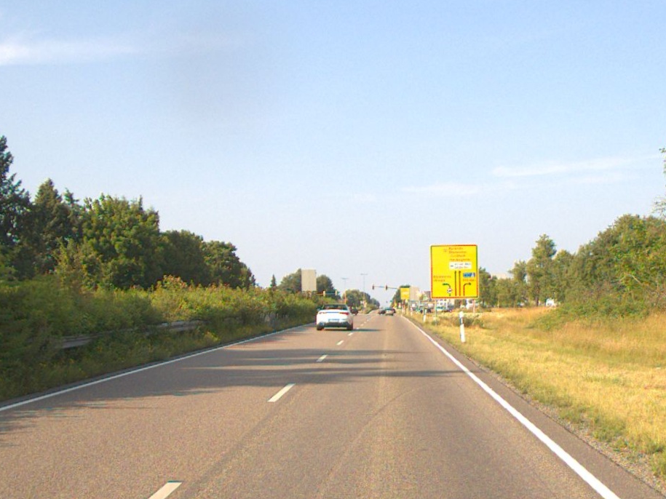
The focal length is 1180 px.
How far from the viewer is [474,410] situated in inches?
652

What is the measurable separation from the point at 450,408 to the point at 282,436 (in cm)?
418

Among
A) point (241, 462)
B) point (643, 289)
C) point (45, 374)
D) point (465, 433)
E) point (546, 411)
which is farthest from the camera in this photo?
point (643, 289)

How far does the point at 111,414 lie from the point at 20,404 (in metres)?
2.26

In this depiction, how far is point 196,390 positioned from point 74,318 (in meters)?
4.96

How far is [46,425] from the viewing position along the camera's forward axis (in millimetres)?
14589

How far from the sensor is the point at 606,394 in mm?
17985

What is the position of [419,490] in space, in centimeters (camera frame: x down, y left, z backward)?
(186, -70, -938)

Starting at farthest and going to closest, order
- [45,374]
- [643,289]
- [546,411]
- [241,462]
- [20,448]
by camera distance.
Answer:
[643,289] → [45,374] → [546,411] → [20,448] → [241,462]

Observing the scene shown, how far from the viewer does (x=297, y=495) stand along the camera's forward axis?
9246 millimetres

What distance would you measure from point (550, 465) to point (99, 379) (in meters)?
13.6

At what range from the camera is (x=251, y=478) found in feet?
33.4

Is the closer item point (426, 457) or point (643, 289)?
point (426, 457)

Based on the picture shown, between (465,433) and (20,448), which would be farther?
(465,433)

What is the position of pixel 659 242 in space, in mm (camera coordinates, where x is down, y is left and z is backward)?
(-410, -18542, -65674)

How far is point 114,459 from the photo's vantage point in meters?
11.5

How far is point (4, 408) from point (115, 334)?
1202 centimetres

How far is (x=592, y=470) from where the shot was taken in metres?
10.5

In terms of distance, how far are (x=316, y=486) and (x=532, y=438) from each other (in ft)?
13.2

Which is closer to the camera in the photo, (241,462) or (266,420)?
(241,462)

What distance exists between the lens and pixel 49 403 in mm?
17727

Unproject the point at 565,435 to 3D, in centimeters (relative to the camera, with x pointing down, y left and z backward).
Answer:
(206, -269, -1343)

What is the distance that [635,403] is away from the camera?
16.9 m
